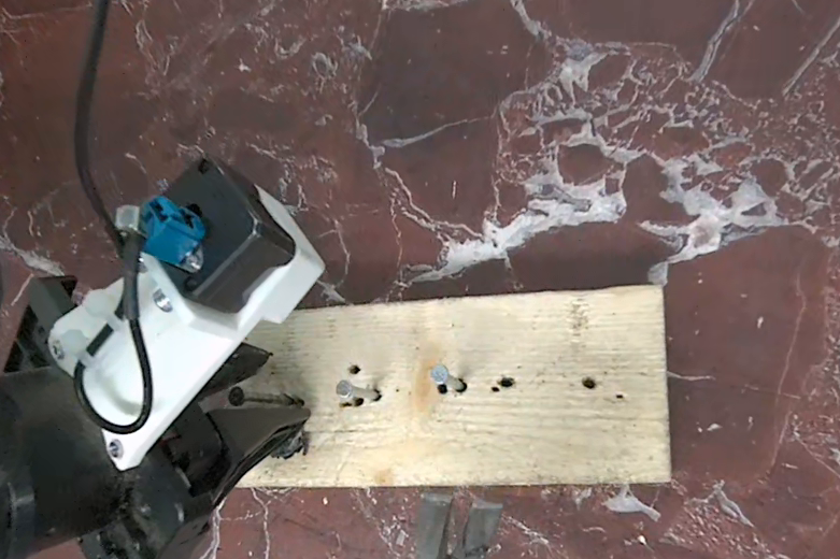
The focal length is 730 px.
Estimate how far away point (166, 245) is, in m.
0.216
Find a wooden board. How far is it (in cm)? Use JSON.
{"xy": [555, 413], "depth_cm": 31.8}
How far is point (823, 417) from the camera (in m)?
0.330
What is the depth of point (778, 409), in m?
0.335
